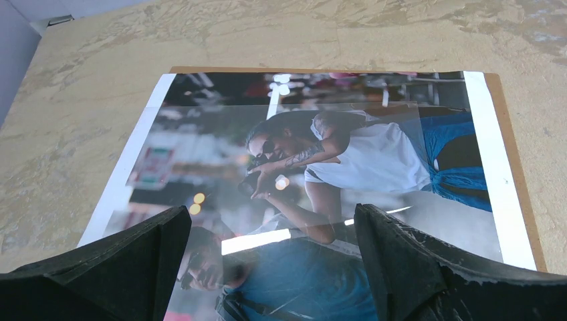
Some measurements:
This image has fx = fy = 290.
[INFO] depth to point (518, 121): 21.4 centimetres.
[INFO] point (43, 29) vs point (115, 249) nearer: Point (115, 249).
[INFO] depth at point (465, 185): 19.1 centimetres.
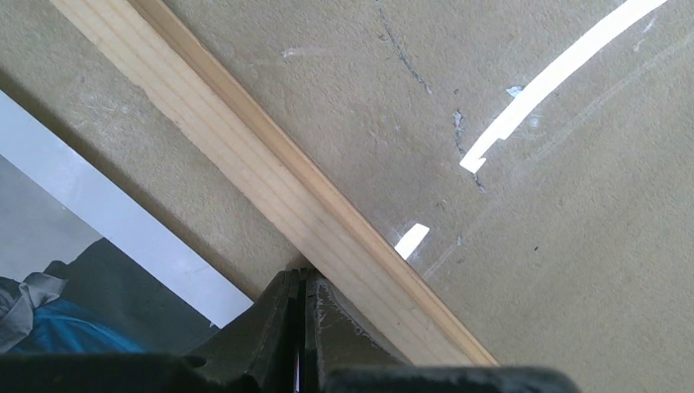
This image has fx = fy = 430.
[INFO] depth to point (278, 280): 12.6 centimetres.
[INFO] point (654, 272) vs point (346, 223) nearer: Point (346, 223).
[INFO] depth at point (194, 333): 14.5 centimetres.
